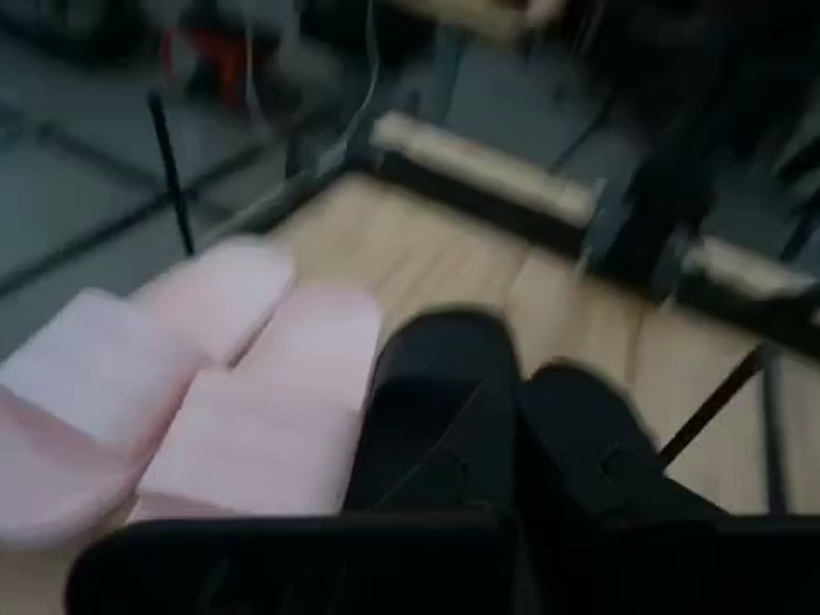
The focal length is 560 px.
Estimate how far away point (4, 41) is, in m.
2.65
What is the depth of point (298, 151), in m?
2.53
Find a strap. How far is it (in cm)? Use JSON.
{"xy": [105, 368], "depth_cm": 29.5}
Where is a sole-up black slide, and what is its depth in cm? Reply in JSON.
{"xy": [453, 470], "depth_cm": 6.8}
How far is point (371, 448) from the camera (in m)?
0.33
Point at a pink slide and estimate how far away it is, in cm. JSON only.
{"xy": [253, 458], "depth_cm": 27.9}
